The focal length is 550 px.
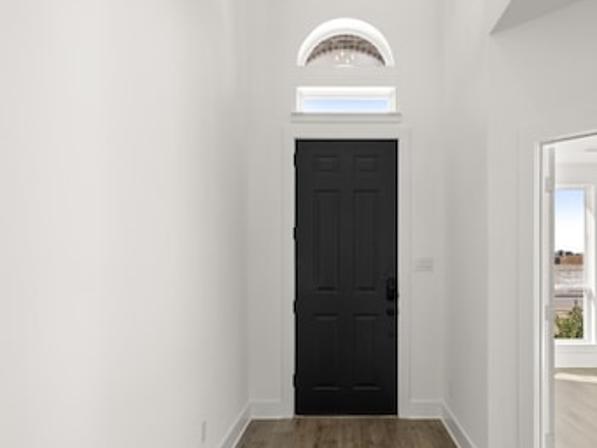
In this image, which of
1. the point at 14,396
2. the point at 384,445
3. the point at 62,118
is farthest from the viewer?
the point at 384,445

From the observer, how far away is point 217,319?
3515 millimetres

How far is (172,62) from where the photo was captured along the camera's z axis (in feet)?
8.93

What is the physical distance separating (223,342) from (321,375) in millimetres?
1297

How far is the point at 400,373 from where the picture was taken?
455cm

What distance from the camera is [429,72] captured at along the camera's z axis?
15.4 ft

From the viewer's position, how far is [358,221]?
468 cm

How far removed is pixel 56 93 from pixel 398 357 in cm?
364

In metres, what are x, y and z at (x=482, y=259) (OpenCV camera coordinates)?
(1.12, 0.22, 3.25)

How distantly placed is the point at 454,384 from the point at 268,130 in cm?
258

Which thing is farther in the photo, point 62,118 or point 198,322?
point 198,322

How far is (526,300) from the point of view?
292cm

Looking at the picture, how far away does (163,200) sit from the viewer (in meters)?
2.53

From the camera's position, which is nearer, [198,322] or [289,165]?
[198,322]

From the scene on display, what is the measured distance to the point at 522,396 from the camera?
9.51 feet

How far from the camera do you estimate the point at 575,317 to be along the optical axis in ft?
22.0

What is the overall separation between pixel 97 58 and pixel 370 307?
10.7 ft

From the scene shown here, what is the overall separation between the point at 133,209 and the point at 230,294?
1839 millimetres

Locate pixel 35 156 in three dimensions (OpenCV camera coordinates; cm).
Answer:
(-67, -17, 151)

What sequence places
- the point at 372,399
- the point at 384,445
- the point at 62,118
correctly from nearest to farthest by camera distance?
the point at 62,118 → the point at 384,445 → the point at 372,399

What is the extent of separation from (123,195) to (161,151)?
0.50m

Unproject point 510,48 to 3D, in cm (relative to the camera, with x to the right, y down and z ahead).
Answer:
(120, -99, 310)

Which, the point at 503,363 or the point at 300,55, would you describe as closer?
the point at 503,363
